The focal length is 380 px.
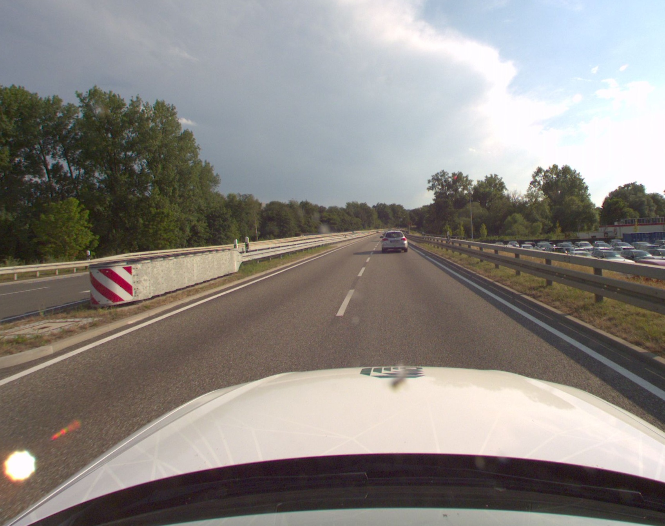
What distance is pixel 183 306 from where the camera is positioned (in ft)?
29.0

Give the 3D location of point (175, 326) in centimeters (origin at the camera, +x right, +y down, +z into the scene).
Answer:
(-250, 100, 688)

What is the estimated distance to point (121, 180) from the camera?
80.9m

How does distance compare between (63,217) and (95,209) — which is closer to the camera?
(63,217)

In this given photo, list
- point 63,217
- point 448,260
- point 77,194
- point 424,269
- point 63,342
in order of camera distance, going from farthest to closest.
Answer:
1. point 77,194
2. point 63,217
3. point 448,260
4. point 424,269
5. point 63,342

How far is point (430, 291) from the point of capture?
9.65 meters

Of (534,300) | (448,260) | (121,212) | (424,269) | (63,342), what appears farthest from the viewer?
(121,212)

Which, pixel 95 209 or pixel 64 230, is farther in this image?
pixel 95 209

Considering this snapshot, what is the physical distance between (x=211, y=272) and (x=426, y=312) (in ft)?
24.4

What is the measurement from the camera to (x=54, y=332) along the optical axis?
6.42 metres

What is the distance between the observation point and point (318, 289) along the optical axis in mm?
10644

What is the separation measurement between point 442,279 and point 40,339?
956 centimetres

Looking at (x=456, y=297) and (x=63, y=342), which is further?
(x=456, y=297)

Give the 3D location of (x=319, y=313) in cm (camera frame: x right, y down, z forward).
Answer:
(-18, 93, 744)

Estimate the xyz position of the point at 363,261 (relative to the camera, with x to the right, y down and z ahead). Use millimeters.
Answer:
(1948, -138, 21796)

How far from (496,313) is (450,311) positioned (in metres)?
0.83

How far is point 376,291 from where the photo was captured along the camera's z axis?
390 inches

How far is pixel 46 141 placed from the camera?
83092 mm

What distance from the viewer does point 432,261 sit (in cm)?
1912

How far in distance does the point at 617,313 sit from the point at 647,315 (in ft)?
1.42

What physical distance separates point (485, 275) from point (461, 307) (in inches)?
189

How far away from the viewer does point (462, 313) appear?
269 inches

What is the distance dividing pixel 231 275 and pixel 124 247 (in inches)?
3104
